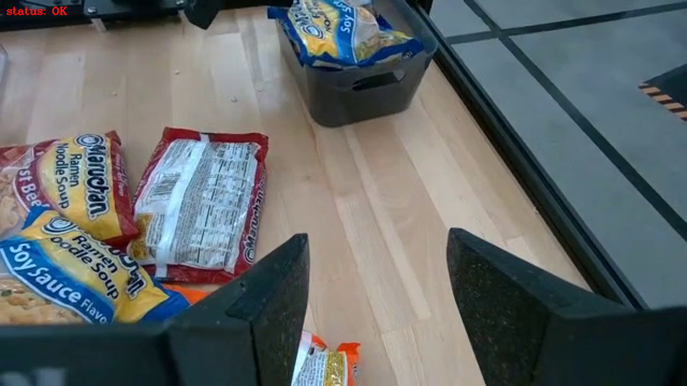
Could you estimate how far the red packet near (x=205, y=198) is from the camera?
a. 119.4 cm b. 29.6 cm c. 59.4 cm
b.
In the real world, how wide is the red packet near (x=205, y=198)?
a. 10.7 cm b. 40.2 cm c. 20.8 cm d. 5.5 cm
a.
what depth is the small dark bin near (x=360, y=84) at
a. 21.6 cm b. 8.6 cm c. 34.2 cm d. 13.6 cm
c.
